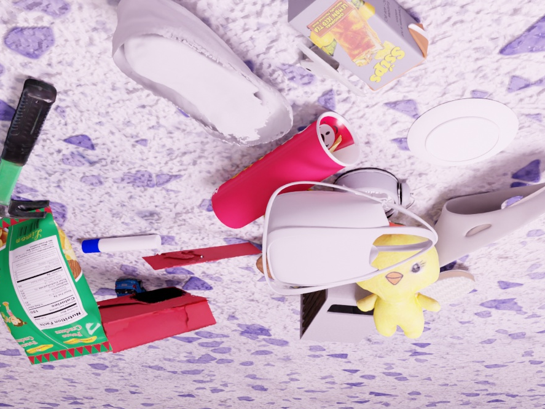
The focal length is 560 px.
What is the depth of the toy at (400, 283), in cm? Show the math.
Opposite edges: (408, 235), (409, 338)
Physical size: about 15.7 cm
Size in pixels = sqrt((409 - 408)^2 + (338 - 235)^2) = 103 px
Depth = focal length * physical size / size in pixels = 560 * 15.7 / 103 = 85.4 cm
